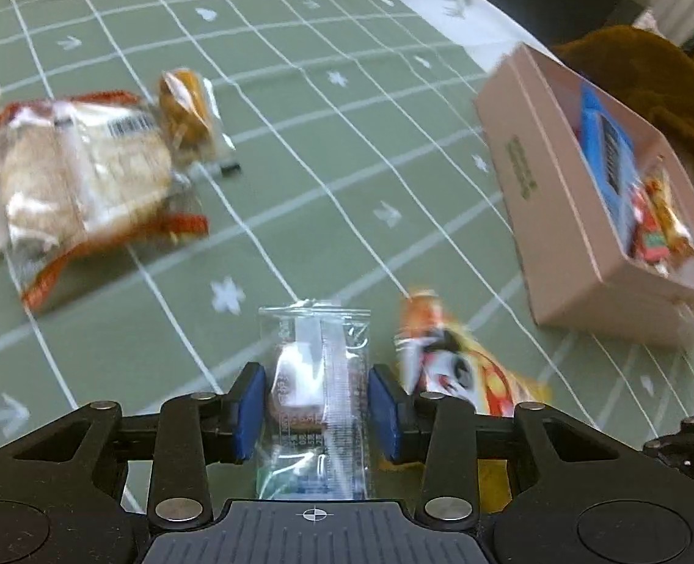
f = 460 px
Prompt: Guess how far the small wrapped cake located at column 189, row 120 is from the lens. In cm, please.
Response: About 20 cm

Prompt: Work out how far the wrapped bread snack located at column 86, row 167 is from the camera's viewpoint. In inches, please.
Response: About 6 in

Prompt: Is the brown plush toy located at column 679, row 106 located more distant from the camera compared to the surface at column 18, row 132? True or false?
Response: True

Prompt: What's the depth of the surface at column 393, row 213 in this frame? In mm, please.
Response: About 240 mm

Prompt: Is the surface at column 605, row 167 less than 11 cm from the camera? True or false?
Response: False

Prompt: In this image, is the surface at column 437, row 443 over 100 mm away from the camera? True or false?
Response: False

